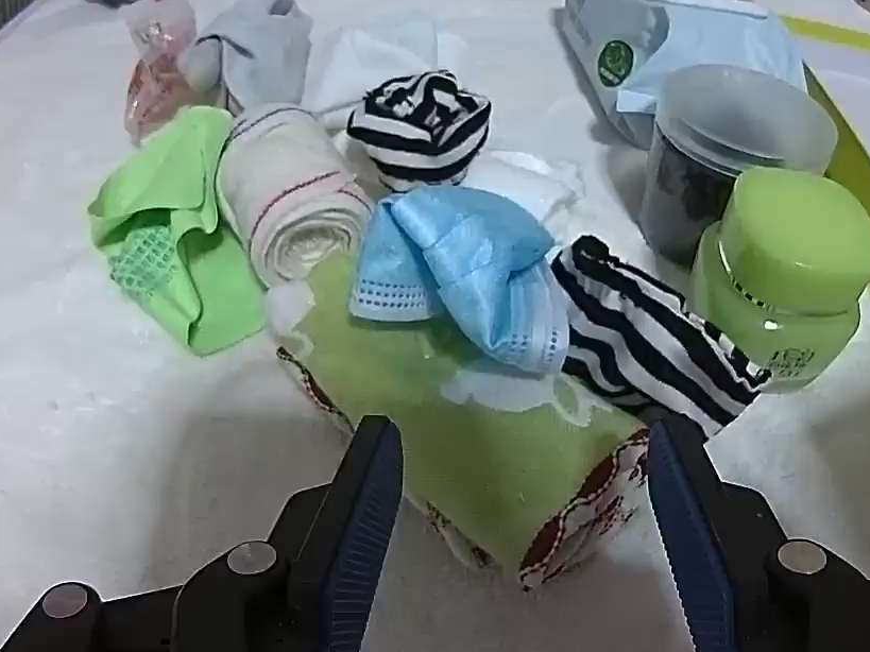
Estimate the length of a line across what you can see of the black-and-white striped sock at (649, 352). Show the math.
Actual span ≈ 5.8 cm
Edges: (565, 291), (735, 415)
Span in the image = √((735 − 565)² + (415 − 291)²) = 210 px
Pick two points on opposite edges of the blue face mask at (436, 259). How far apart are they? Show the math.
Actual span ≈ 5.3 cm
Edges: (365, 236), (566, 302)
Span in the image = √((566 − 365)² + (302 − 236)²) = 212 px
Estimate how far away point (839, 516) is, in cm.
17.1
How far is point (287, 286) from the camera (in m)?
0.178
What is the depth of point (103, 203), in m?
0.202
